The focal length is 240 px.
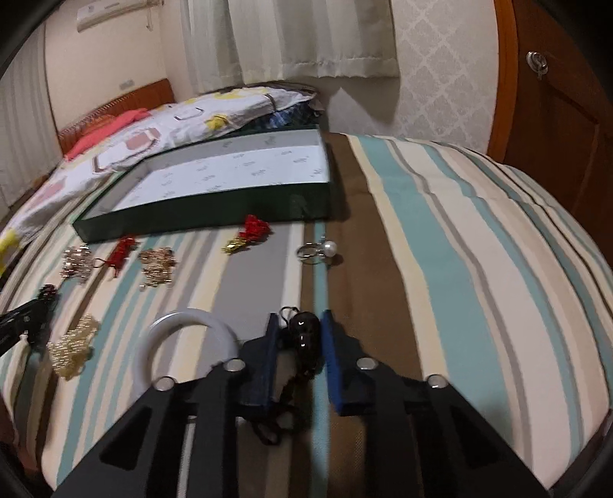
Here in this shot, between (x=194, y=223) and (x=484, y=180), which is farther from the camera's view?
(x=484, y=180)

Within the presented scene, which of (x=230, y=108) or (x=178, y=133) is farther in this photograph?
(x=230, y=108)

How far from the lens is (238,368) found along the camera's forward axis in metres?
0.075

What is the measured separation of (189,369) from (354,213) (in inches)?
6.90

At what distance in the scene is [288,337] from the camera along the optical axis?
4.66 inches

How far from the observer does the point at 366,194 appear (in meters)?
0.221

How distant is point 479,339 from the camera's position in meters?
0.106

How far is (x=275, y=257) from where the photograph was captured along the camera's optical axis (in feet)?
0.562

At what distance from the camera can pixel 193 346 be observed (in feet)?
0.408

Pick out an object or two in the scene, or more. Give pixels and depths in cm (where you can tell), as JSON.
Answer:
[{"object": "white bangle", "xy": [184, 337]}, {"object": "black pendant", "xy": [304, 331], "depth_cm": 11.5}]

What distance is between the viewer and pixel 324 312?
0.391ft

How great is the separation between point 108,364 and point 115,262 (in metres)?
0.104

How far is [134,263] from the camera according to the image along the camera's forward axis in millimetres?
182

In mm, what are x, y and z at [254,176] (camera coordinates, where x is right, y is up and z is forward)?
(-55, 106, 272)

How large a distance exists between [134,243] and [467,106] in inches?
34.31

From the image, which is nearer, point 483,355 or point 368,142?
point 483,355

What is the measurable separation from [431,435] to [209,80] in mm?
1670

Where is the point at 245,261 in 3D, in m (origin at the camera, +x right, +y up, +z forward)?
(-0.039, 0.001, 0.171)
